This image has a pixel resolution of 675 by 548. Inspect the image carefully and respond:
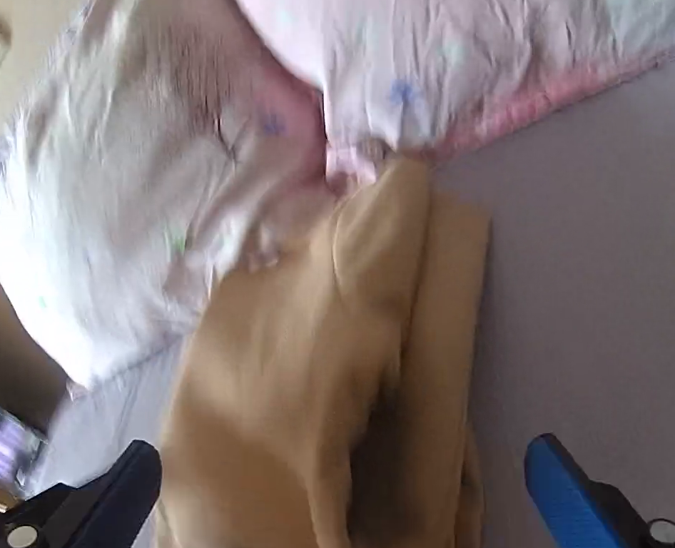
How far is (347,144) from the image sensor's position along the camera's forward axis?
0.335 m

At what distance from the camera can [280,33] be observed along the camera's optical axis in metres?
0.318

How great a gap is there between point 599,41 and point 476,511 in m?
0.336

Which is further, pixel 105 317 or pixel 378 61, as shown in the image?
pixel 105 317

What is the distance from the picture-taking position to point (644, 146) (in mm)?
193

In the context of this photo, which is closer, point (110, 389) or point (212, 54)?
point (212, 54)

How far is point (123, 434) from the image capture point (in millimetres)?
406

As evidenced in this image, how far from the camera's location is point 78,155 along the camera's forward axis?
354mm

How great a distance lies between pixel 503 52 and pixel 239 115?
0.215 metres

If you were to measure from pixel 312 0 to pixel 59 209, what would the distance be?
0.314m

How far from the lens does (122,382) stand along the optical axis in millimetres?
488

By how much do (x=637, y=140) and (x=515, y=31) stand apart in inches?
5.61

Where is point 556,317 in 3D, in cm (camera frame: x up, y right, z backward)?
(-1.8, 10.0, -18.0)

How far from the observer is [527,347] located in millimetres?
182

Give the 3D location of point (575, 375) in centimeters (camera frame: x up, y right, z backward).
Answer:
(-4.1, 9.9, -15.9)

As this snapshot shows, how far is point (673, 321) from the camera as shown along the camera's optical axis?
0.460ft

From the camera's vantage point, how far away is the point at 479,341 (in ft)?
0.655

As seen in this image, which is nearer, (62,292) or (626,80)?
(626,80)

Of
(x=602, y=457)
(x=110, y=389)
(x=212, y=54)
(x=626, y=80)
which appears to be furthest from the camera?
(x=110, y=389)

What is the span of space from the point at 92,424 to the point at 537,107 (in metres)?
0.605

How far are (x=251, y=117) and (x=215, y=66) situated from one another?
0.056m

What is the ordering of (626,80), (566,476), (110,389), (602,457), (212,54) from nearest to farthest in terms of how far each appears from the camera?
(566,476) → (602,457) → (626,80) → (212,54) → (110,389)

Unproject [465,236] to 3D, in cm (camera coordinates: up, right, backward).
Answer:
(2.1, 7.0, -23.3)
